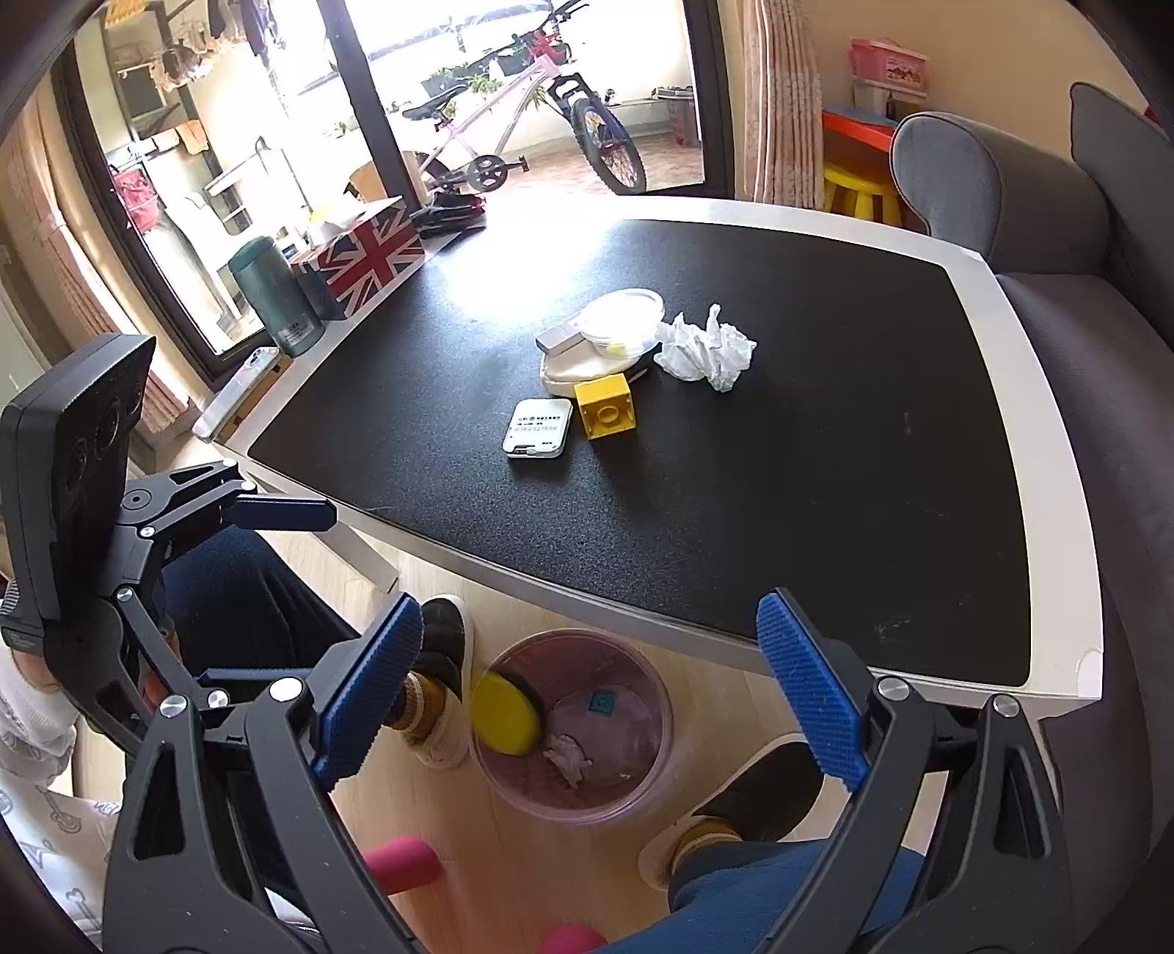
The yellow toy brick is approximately 3.1 centimetres in width.
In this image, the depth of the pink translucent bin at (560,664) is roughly 52.3 centimetres.
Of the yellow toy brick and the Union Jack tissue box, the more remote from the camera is the Union Jack tissue box.
